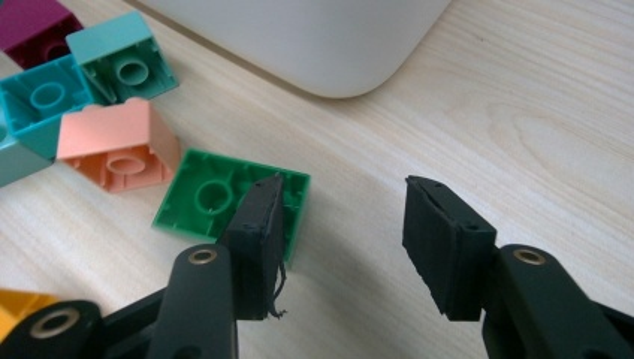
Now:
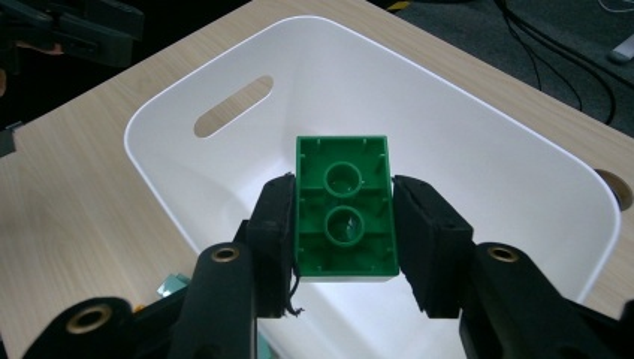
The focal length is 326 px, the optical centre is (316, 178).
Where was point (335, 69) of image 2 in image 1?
out of view
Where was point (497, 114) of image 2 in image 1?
out of view
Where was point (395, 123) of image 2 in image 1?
out of view
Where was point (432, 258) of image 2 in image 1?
on the gripper
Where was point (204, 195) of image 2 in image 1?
out of view
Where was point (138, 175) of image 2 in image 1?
out of view
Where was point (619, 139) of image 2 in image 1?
out of view
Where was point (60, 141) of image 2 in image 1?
out of view
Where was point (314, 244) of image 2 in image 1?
moved
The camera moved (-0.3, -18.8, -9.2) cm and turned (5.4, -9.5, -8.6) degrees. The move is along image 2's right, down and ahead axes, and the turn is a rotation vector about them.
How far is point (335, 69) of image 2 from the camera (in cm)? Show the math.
In image 1: out of view, so can't triangulate
Depth ≈ 28.5 cm
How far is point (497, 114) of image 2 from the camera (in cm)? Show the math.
In image 1: out of view, so can't triangulate
Depth ≈ 20.0 cm
